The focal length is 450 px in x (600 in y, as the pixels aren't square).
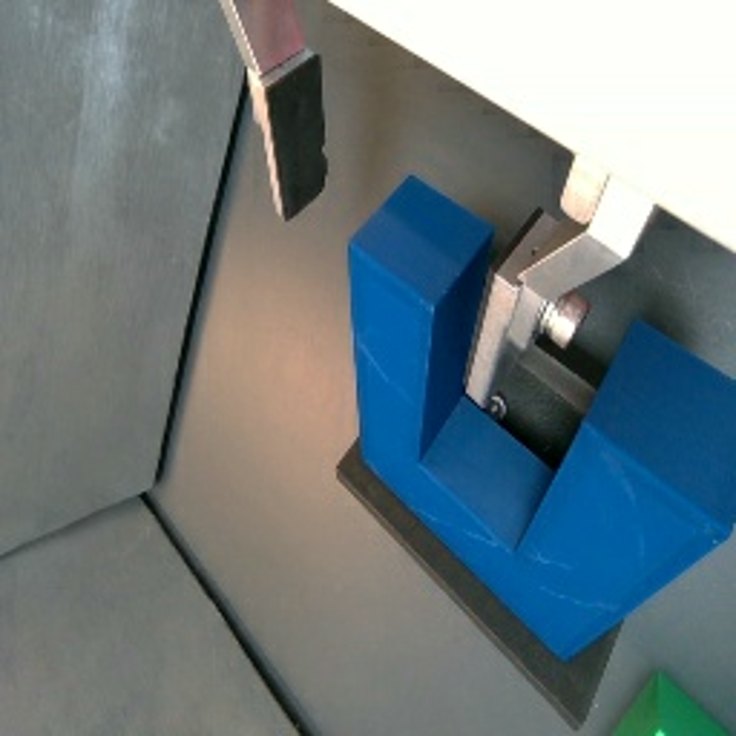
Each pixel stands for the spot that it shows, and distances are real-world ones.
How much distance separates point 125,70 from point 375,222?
203mm

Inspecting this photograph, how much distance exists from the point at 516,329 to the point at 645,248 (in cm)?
9.0

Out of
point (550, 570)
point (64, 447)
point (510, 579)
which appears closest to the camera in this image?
point (550, 570)

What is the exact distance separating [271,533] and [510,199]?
0.665 feet

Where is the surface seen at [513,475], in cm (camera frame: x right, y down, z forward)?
(5.5, 2.9, 16.2)

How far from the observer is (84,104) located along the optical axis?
0.251 meters

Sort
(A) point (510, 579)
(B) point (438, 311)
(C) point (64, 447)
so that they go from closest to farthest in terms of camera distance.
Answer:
(B) point (438, 311) < (A) point (510, 579) < (C) point (64, 447)

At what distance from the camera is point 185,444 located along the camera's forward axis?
0.324 meters

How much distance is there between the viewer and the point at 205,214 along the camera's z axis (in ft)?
0.915

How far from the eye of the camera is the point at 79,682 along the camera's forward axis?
299mm

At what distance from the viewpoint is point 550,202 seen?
0.603 feet

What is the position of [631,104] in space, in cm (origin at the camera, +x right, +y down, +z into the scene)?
(3.4, -2.5, 5.6)

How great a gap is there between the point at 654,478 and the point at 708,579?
0.358 feet

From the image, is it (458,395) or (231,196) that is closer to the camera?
(458,395)

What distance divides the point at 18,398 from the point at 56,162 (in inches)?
4.95

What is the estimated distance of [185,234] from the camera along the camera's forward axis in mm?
281

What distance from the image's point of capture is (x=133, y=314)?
0.293 metres

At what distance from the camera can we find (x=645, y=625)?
6.99 inches

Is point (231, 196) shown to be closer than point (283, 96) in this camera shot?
No

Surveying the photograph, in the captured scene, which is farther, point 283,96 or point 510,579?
point 510,579

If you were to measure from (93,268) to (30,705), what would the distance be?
0.223m

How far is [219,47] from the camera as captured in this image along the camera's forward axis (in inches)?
9.87

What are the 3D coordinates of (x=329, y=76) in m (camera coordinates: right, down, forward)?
(-0.016, -0.115, 0.234)
